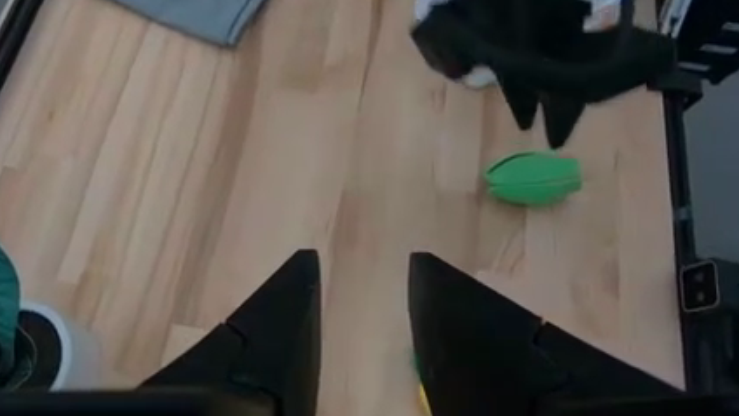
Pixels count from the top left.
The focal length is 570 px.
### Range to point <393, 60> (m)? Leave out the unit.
0.645

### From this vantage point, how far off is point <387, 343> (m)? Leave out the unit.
0.530

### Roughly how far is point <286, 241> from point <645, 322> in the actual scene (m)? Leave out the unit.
0.350

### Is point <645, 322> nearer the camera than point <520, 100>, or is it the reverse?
point <520, 100>

